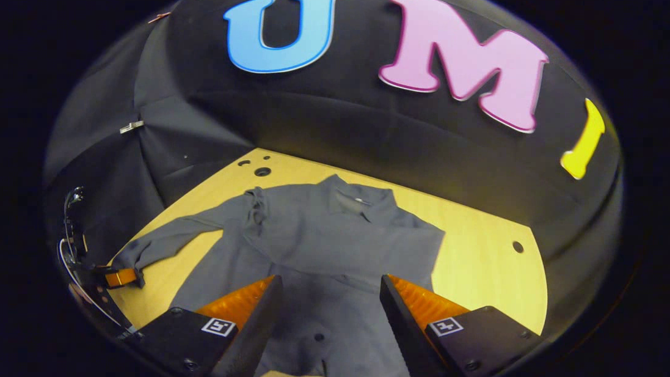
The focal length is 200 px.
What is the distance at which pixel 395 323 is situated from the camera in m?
0.088

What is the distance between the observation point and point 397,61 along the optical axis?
0.302m

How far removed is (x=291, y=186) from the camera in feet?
1.689

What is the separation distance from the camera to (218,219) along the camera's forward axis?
400 mm

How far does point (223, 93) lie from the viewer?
49.5 centimetres

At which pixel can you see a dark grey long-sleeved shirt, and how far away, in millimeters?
(330,239), 384 millimeters

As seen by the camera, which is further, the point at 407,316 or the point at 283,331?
the point at 283,331

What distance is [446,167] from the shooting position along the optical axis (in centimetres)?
47.9

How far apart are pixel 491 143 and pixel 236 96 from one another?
0.733 metres

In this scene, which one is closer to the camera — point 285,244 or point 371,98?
point 285,244

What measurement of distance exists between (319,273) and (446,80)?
0.487 metres

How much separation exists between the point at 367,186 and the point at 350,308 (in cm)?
38.0

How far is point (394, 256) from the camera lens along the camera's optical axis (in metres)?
0.362

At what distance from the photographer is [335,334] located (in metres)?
0.221

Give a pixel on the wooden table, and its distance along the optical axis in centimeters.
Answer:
(483,265), 35.6 centimeters

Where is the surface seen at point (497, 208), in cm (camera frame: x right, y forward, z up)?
(55.9, 50.0, -6.8)

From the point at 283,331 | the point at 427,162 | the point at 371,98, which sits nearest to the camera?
the point at 283,331

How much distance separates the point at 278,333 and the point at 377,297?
0.184 metres

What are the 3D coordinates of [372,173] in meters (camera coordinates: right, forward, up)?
(0.119, 0.609, 0.053)
